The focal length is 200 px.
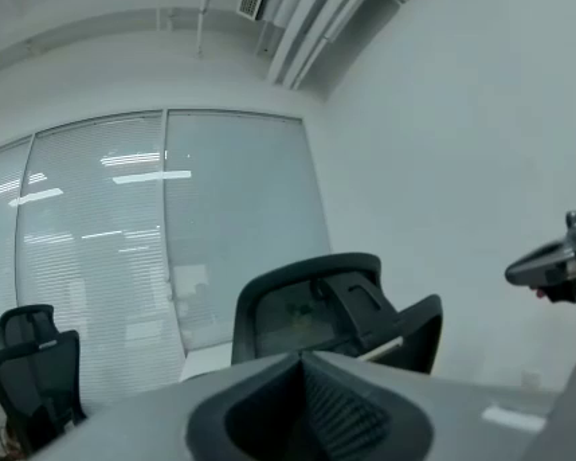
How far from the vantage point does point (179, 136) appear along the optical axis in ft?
4.327

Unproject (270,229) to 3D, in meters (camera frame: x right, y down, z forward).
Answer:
(-0.120, -0.010, 1.399)

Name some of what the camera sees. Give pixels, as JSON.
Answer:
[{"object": "chair", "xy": [317, 309]}]

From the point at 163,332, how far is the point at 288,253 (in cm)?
95.0

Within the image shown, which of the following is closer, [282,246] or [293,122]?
[282,246]

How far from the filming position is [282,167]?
5.107 feet

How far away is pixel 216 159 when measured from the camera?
1381mm

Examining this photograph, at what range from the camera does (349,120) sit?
1.627 meters

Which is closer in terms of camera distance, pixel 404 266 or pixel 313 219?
pixel 404 266

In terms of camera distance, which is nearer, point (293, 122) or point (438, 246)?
point (438, 246)

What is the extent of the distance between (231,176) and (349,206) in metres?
0.970

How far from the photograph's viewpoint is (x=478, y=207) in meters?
0.786

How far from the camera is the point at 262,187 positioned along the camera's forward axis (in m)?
1.454

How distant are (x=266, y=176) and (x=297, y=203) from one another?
30.3cm

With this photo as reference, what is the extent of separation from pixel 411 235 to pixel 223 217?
121.9 cm

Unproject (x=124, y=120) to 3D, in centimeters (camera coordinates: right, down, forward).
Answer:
(-119.5, -84.3, 119.2)

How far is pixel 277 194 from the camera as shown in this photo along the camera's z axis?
1.483m

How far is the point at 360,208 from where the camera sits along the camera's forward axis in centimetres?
160.5
